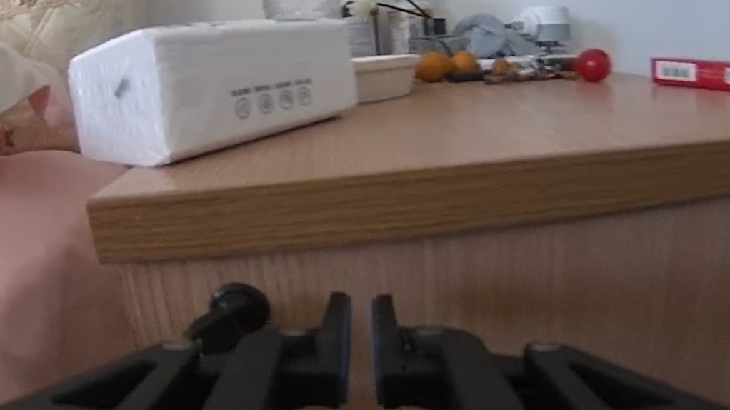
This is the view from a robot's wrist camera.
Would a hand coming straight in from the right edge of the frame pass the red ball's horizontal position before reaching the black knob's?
Yes
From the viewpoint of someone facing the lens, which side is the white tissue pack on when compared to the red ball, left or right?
Right
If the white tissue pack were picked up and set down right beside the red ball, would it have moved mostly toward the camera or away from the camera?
Away from the camera
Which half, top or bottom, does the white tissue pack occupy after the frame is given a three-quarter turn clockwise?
Bottom
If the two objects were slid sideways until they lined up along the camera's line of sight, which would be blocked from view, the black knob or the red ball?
The red ball
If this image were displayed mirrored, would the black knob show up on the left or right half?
Right
